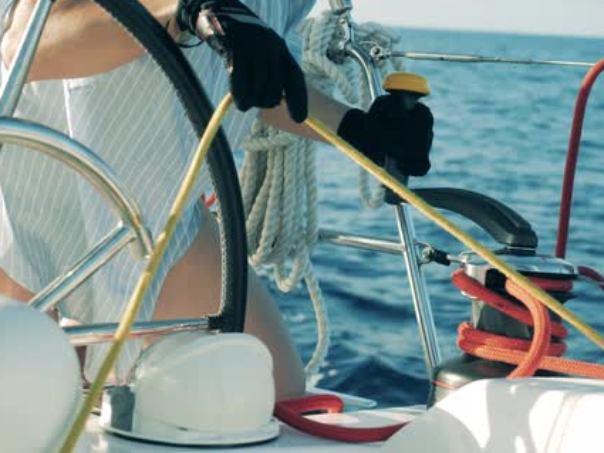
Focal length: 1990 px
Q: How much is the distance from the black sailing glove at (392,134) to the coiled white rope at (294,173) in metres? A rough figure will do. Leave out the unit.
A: 0.6
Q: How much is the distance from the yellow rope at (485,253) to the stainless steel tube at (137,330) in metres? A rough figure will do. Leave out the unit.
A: 0.5
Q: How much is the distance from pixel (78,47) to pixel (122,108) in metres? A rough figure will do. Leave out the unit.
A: 0.4
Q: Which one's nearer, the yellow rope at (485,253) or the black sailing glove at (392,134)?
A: yellow rope
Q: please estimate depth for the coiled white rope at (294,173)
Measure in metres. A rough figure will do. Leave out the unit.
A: 4.0
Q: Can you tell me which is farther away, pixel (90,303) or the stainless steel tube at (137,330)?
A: pixel (90,303)
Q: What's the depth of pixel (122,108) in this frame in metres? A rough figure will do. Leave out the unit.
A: 3.5
